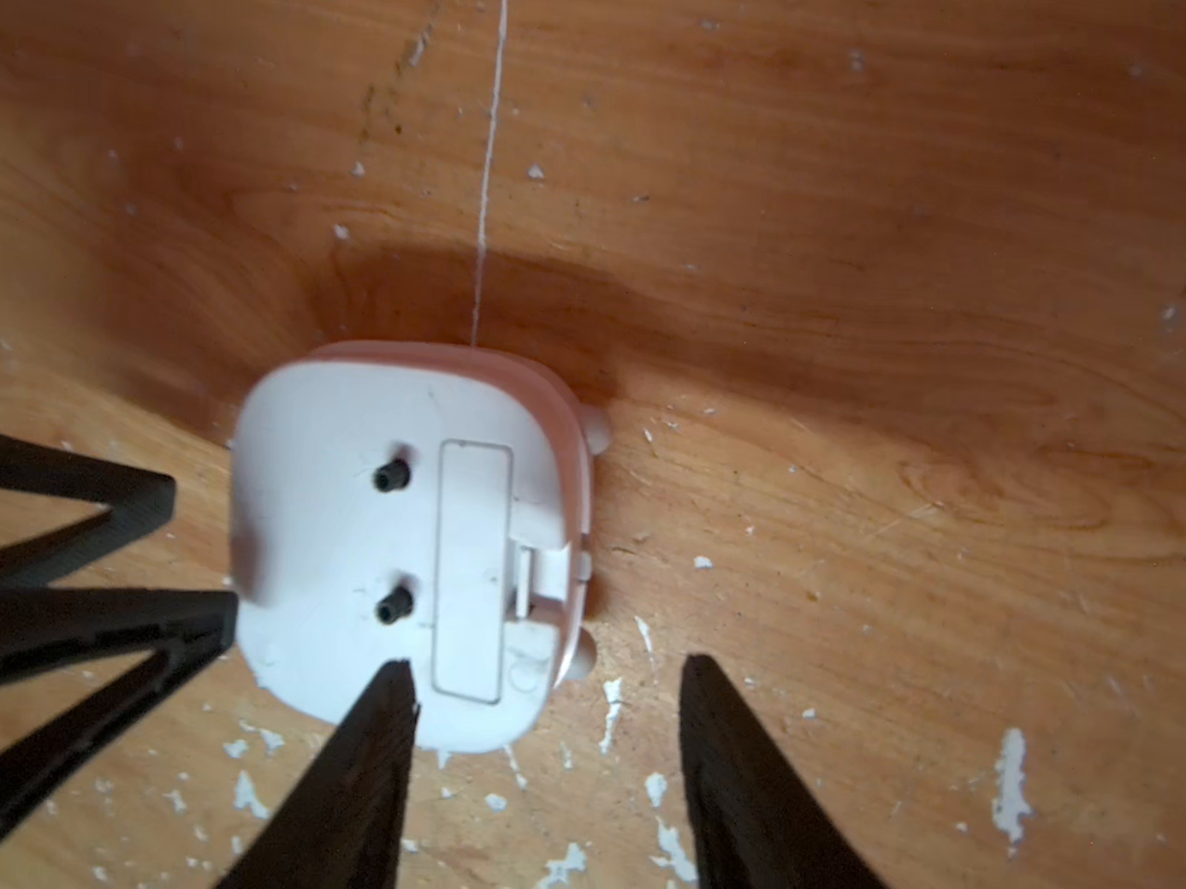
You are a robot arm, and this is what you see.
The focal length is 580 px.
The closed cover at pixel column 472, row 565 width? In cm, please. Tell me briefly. 1.8 centimeters or so.
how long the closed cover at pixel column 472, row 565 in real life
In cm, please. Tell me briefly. About 5.9 centimeters.
